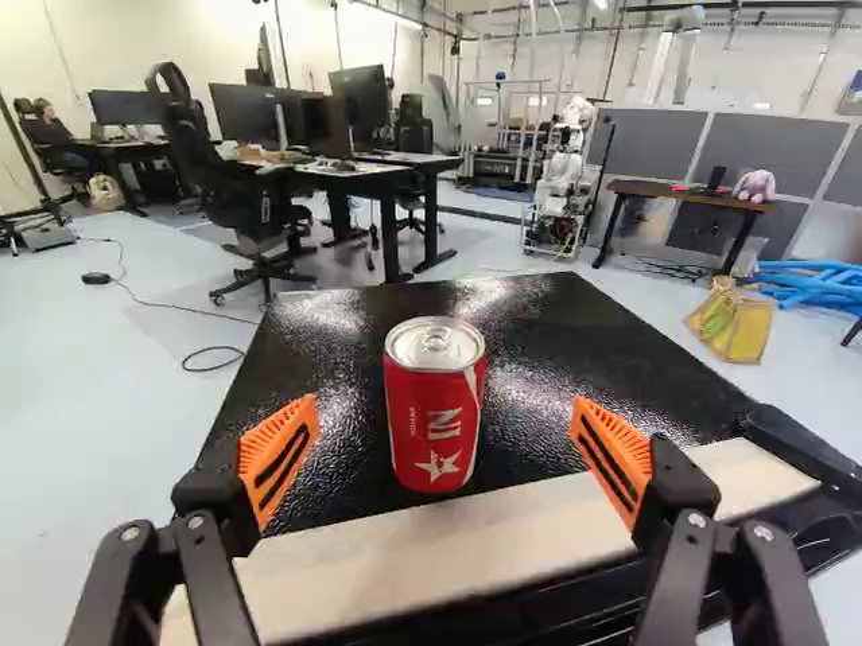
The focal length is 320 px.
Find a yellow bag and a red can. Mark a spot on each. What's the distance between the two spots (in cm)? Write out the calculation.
Yellow bag: pixel (734, 325), depth ≈ 164.2 cm
Red can: pixel (434, 411), depth ≈ 17.2 cm
Gap across the image ≈ 151.7 cm
Depth gap = 164.2 - 17.2 = 147.0 cm
Total distance = sqrt(gap across the image^2 + depth gap^2) = sqrt(151.7^2 + 147.0^2) = 211.2 cm
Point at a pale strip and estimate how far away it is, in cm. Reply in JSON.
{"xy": [445, 549], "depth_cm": 18.2}
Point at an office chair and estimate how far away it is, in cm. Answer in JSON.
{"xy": [222, 182], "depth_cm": 156.8}
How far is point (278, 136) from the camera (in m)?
2.235
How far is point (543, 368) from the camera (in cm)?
32.5
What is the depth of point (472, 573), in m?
0.172
